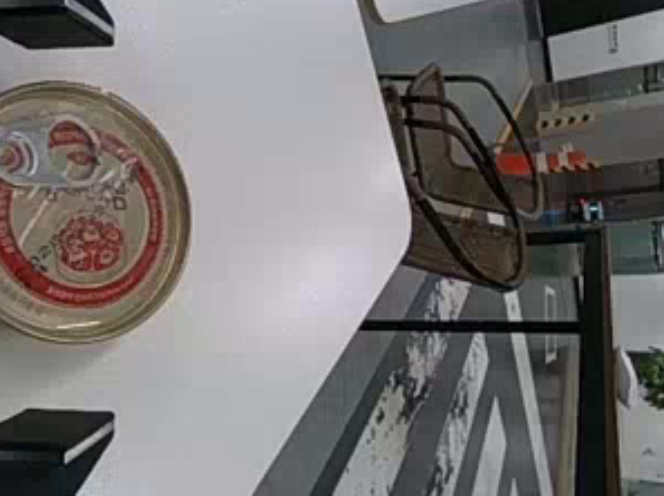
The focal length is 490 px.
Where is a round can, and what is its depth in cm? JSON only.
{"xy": [70, 213], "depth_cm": 13.9}
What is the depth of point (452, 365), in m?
2.861
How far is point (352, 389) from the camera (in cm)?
184.8
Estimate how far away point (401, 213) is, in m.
0.432
